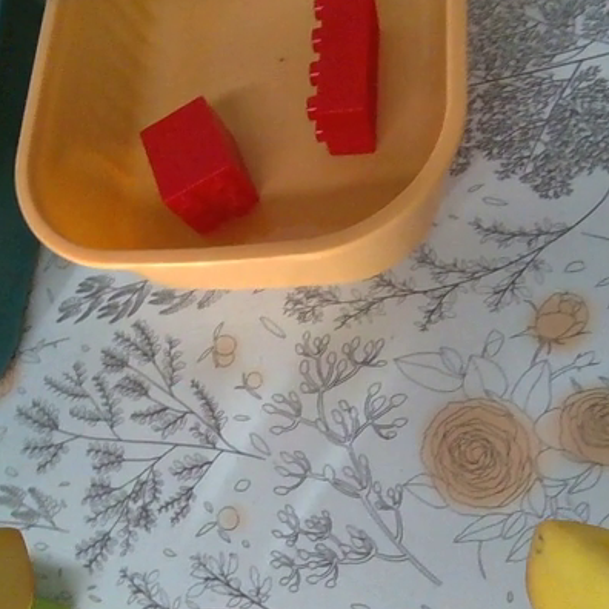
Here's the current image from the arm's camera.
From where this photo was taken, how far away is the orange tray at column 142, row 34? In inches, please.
11.7in.
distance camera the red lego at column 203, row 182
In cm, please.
23.6cm.
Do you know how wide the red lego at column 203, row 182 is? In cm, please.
3.5cm.
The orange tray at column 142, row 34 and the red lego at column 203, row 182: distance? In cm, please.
11.3cm.
